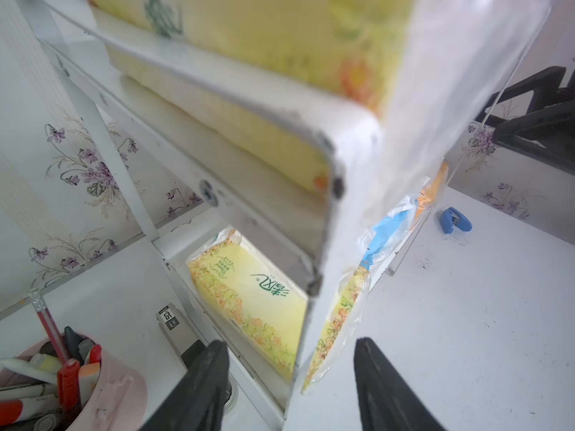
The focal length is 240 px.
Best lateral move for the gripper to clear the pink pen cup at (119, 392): right.
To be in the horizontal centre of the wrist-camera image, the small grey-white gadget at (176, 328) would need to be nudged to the right.
